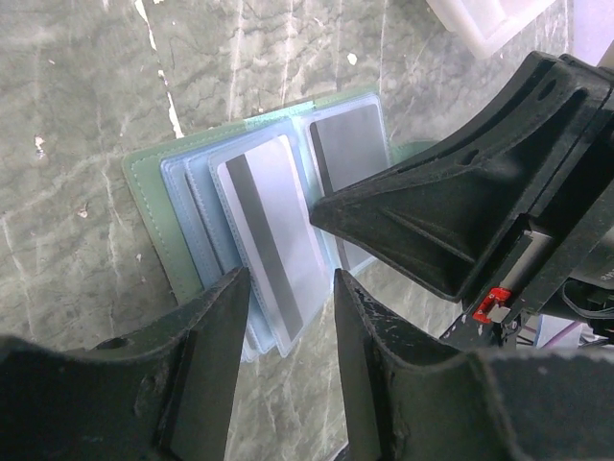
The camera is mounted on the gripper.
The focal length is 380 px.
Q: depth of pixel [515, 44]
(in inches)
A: ~15 inches
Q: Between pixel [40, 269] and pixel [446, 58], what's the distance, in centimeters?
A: ~30 centimeters
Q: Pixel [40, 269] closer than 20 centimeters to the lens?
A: yep
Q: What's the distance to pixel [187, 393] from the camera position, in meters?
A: ~0.07 meters
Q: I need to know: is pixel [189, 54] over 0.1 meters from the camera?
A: yep
